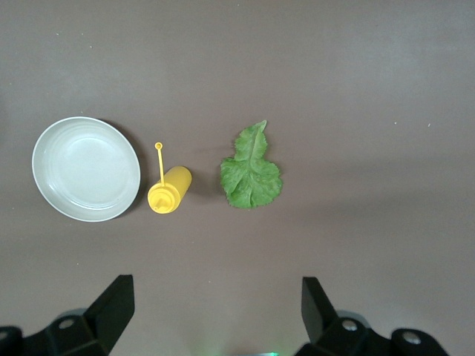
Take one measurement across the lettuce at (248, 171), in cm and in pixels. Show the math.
Physical size ~ 14.2 cm
Endpoints: (239, 135), (258, 206)
Apparent size = sqrt((258 - 239)**2 + (206 - 135)**2) = 73 px
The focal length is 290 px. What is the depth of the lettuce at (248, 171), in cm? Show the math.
Distance from the camera = focal length * physical size / apparent size = 290 * 14.2 / 73 = 56.4 cm
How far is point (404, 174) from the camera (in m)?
0.557
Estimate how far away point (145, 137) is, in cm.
53.9
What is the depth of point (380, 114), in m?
0.531
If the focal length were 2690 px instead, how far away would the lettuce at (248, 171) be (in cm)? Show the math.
Distance from the camera = focal length * physical size / apparent size = 2690 * 14.2 / 73 = 523.3 cm
